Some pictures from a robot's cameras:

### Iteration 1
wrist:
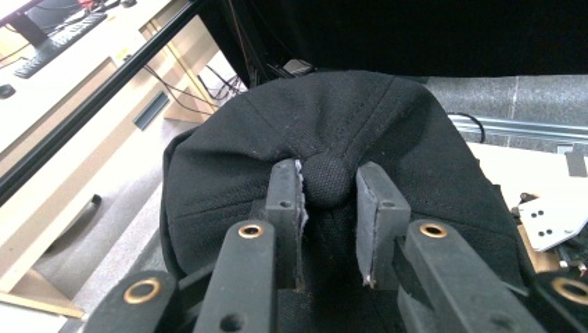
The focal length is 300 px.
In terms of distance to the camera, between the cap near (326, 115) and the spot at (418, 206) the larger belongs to the cap near (326, 115).

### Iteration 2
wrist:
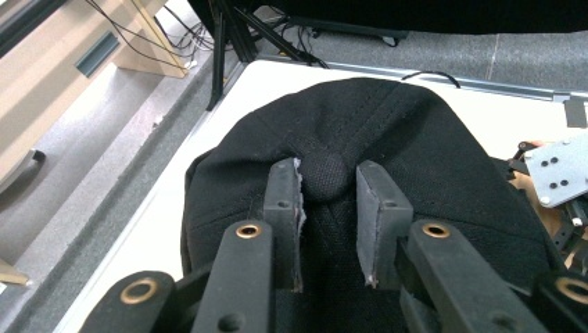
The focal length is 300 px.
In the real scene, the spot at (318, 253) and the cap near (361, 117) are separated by 6.0 cm, point to point.
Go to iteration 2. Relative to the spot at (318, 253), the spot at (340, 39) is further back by 138.9 cm.
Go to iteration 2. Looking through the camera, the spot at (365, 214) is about 9.0 cm away.
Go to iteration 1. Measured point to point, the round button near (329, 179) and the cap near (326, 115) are 4.1 cm apart.
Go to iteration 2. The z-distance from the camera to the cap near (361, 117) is 12.8 cm.
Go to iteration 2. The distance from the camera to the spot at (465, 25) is 117.6 cm.
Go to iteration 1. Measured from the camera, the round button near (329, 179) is 10.7 cm away.
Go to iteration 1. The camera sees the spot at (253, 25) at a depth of 137.0 cm.
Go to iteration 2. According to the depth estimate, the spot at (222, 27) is 135.7 cm from the camera.
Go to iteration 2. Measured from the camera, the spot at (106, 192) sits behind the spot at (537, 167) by 109.7 cm.
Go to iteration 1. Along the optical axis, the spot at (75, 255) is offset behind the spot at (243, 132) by 142.9 cm.
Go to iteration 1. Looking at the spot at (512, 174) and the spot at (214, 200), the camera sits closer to the spot at (214, 200).
